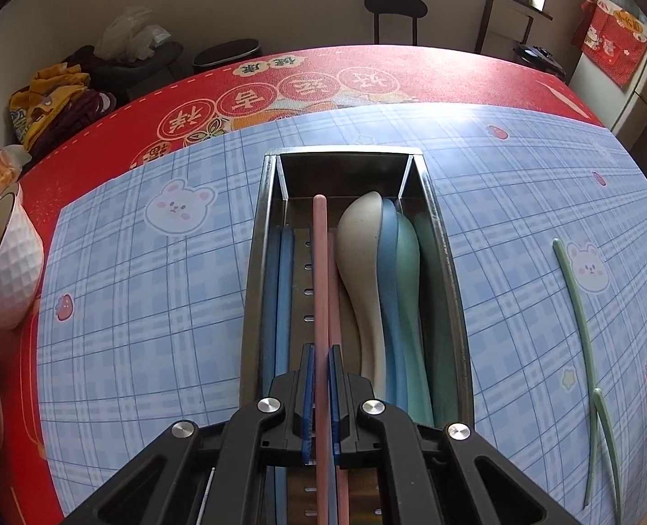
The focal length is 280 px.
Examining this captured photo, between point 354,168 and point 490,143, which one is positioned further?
point 490,143

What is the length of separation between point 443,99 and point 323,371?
0.314m

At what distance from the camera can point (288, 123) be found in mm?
238

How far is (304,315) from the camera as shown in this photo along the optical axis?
6.04 inches

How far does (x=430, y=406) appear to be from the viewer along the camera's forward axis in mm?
118

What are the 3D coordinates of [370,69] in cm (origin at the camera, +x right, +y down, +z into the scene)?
(6.1, -25.3, 29.9)

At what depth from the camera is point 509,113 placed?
26.4 centimetres

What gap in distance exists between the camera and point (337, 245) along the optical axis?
0.488 ft

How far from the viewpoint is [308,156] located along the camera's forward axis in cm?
16.1

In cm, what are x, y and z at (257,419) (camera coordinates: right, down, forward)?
(-1.9, 4.4, 6.8)

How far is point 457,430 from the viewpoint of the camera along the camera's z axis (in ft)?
0.201

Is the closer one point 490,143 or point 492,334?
point 492,334

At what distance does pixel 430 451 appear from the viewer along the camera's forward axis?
2.35 inches

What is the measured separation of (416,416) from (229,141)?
254 mm

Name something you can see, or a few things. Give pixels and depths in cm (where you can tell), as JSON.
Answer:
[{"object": "table", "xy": [480, 76], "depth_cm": 31.5}, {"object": "red printed bag", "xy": [612, 38]}, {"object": "red cloth", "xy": [94, 128]}, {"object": "plastic bag", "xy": [133, 31]}, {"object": "round black stool", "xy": [227, 52], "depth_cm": 69.2}, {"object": "pale wall", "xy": [254, 6]}]

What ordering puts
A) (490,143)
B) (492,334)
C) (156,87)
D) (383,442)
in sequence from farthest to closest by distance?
(156,87), (490,143), (492,334), (383,442)

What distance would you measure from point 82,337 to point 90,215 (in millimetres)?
126

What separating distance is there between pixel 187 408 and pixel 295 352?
0.238 ft
